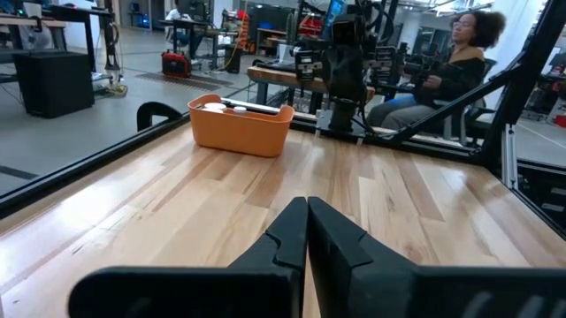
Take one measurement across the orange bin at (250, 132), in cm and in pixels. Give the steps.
True size ~ 18.2 cm
Opposite edges: (190, 117), (286, 133)
Size in the image = sqrt((286 - 190)**2 + (133 - 117)**2) = 97 px
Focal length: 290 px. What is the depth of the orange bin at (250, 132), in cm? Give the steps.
Distance = focal length * true size / size in the image = 290 * 18.2 / 97 = 54.4 cm
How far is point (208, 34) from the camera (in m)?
4.993
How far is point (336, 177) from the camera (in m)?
0.524
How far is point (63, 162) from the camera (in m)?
2.013
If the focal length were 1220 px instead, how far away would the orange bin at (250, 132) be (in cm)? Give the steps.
Distance = focal length * true size / size in the image = 1220 * 18.2 / 97 = 228.9 cm
